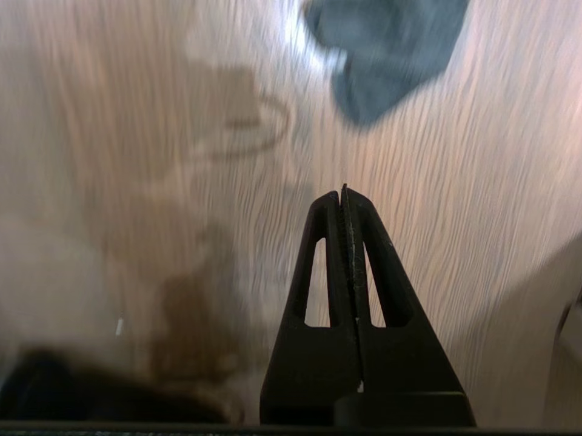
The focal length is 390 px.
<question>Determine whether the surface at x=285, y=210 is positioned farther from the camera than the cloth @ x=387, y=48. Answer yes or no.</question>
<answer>yes</answer>
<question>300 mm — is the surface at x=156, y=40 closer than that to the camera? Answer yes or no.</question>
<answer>no</answer>
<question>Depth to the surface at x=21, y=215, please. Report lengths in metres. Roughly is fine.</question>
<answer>approximately 0.43 m</answer>
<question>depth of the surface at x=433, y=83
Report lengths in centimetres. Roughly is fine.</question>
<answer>approximately 39 cm</answer>
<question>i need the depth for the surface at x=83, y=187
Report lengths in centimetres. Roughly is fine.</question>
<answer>approximately 42 cm</answer>
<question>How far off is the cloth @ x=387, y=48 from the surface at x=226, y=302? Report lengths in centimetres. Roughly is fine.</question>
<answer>approximately 34 cm</answer>
